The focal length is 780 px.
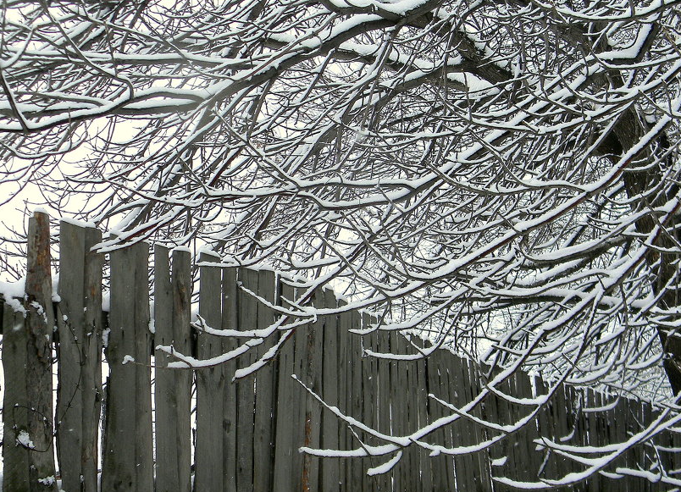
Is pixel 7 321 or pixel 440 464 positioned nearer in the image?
pixel 7 321

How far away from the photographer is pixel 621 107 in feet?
11.1

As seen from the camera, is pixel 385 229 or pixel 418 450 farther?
pixel 418 450

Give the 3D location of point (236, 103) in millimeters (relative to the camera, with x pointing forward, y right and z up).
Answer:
(3952, -528, 726)

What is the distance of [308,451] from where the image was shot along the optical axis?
3.28 metres

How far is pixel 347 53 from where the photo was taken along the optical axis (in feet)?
17.5

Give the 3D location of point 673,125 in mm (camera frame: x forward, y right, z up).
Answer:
(4324, 1899, 685)

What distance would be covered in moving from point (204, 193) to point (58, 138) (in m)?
1.84

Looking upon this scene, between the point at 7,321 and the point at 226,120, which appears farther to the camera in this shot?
the point at 226,120

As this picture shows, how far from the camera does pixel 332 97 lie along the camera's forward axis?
5.88 meters

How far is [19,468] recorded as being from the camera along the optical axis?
8.28 ft

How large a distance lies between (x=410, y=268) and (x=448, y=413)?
1.27m

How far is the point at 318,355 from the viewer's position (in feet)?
13.1

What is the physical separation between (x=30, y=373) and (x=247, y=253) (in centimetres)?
205

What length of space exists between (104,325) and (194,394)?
62 centimetres

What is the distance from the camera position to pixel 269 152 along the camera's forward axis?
13.9ft

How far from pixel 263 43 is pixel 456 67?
1.64 meters

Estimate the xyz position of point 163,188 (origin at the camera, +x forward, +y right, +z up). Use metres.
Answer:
(4.75, -1.07, 0.35)

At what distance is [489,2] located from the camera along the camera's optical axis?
3.97 m

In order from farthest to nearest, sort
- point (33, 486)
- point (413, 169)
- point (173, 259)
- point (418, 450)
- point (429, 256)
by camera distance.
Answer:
1. point (429, 256)
2. point (413, 169)
3. point (418, 450)
4. point (173, 259)
5. point (33, 486)

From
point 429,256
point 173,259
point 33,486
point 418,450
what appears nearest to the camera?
point 33,486

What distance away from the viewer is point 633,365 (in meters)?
4.75

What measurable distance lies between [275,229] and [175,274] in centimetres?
221
